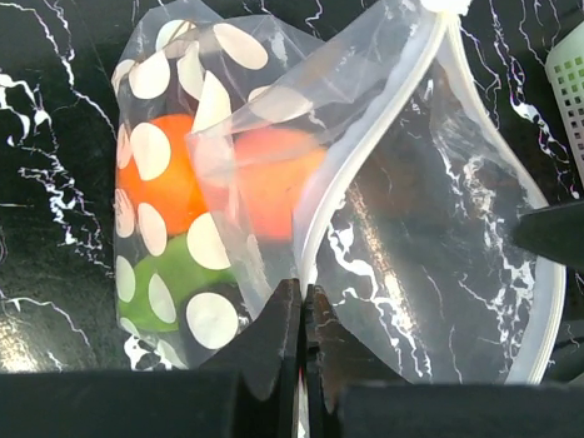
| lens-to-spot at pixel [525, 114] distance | 444 millimetres |
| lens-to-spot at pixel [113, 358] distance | 334 millimetres |
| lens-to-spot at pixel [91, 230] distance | 332 millimetres |
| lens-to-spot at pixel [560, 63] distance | 420 millimetres |
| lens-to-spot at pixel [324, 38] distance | 386 millimetres |
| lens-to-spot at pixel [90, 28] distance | 335 millimetres |
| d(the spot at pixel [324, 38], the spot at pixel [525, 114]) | 205 millimetres |
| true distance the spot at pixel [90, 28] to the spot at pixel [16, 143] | 91 millimetres |
